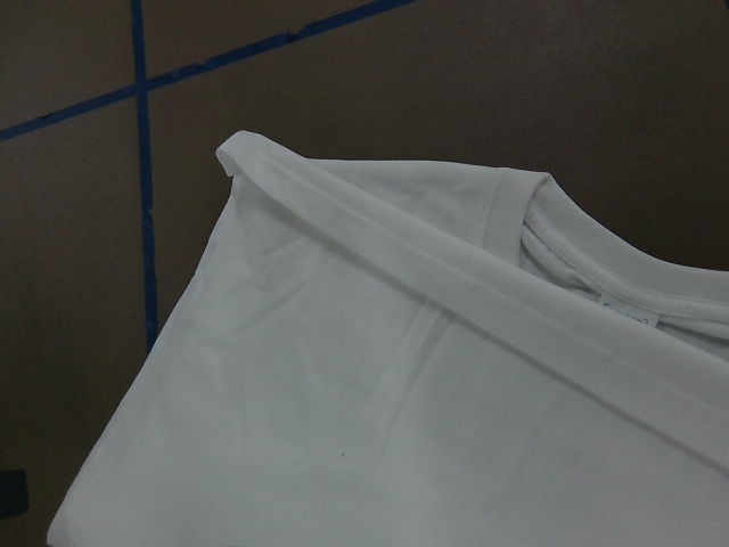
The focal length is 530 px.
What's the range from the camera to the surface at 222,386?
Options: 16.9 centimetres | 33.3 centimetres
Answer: 33.3 centimetres
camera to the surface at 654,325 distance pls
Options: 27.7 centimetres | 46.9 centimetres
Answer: 27.7 centimetres
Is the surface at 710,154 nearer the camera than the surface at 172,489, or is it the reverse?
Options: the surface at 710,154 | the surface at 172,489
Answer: the surface at 710,154
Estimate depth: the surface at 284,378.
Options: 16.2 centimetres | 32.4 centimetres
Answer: 32.4 centimetres
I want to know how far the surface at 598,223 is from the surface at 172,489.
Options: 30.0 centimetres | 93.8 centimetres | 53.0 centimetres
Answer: 30.0 centimetres
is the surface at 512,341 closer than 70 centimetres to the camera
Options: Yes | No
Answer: Yes
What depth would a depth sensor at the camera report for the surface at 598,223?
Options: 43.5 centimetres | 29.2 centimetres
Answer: 29.2 centimetres
